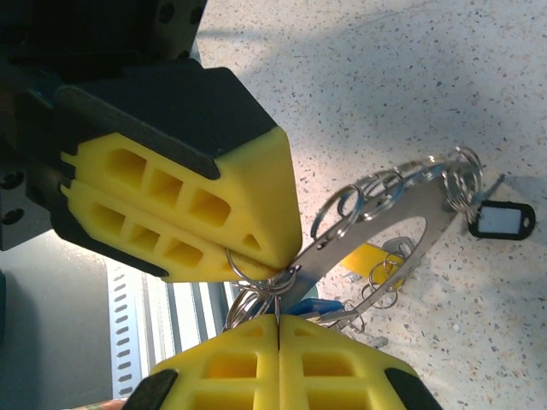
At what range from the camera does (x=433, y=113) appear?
0.243 meters

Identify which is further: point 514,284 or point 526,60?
point 526,60

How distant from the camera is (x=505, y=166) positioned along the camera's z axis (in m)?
0.211

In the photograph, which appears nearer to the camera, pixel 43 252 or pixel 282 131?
pixel 282 131

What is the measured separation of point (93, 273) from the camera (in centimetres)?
37.5

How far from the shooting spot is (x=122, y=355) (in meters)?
0.321

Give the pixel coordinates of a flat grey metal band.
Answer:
(360, 231)

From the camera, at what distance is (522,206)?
196mm

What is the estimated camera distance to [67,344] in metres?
0.362

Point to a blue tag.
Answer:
(309, 306)

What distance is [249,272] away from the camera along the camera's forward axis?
0.320 feet

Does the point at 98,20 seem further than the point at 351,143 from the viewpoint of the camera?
No

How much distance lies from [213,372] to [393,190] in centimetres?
7.9

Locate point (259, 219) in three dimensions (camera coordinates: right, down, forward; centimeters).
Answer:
(-0.4, 0.3, 8.6)

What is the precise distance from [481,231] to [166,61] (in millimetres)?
196

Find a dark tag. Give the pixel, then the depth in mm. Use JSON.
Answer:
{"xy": [500, 219], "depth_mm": 198}

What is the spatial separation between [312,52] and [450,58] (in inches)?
4.79

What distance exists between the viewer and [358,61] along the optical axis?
0.941 feet

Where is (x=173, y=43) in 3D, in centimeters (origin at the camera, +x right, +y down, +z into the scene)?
(-3.5, -5.6, 11.4)

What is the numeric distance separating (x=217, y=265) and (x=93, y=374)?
324mm
